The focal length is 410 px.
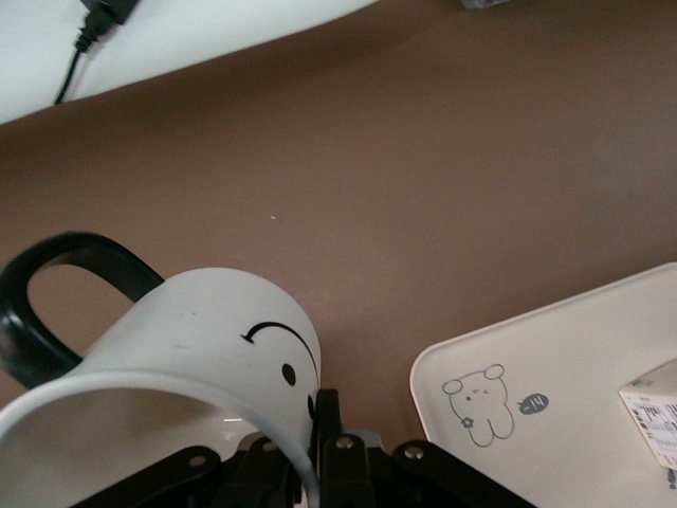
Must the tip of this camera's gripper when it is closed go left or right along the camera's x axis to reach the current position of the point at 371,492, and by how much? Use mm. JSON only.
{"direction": "right", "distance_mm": 17}

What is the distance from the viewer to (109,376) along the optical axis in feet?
0.378

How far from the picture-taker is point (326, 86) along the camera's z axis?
439 mm

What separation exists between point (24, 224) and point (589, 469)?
575mm

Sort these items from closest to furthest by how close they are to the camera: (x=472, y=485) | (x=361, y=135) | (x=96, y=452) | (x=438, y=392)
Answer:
(x=472, y=485) < (x=96, y=452) < (x=438, y=392) < (x=361, y=135)

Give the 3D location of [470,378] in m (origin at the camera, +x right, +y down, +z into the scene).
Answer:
(0.117, 0.109, 0.372)

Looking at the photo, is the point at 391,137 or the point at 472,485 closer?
the point at 472,485

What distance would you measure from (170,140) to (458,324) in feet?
1.126

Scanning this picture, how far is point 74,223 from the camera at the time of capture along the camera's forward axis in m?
0.401

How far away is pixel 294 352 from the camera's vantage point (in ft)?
0.516

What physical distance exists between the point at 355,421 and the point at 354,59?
37.3cm

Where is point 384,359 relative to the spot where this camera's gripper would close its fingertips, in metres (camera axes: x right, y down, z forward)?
(0.050, 0.030, 0.213)

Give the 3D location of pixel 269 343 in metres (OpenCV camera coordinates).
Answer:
(-0.026, 0.031, 0.149)

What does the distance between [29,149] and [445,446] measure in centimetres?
50.1

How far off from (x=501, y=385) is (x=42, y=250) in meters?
0.361

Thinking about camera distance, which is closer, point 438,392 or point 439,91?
point 438,392

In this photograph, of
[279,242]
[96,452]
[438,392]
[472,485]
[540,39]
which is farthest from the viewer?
[540,39]

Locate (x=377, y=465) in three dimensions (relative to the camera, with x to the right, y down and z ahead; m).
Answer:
(0.010, 0.058, 0.115)

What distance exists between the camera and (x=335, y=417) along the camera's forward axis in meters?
0.137

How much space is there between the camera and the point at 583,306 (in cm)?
38.8

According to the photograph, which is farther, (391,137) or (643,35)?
(643,35)

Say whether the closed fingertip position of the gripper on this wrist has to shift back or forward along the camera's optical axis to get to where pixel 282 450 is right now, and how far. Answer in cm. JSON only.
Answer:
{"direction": "back", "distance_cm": 5.1}

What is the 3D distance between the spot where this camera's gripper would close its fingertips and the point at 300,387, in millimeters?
22

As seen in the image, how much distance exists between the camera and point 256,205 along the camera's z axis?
40.8cm

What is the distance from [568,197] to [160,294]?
1.327ft

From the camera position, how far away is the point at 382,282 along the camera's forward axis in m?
0.393

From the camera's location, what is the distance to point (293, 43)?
0.451m
